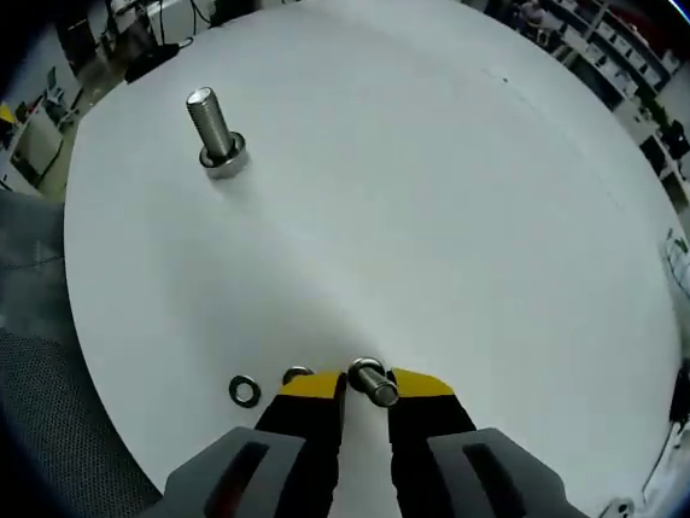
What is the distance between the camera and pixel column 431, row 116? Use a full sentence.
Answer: In camera coordinates, pixel column 431, row 116 has a depth of 7.9 in.
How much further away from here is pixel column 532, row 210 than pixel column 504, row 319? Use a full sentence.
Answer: The additional distance from the camera to pixel column 532, row 210, beyond pixel column 504, row 319, is 1.2 in.
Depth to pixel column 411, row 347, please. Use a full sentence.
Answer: The range from the camera to pixel column 411, row 347 is 5.3 in.
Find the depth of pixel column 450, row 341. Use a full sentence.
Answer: From the viewpoint of this photo, pixel column 450, row 341 is 5.4 in away.
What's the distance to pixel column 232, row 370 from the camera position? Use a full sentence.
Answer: The estimated depth of pixel column 232, row 370 from the camera is 5.0 in.
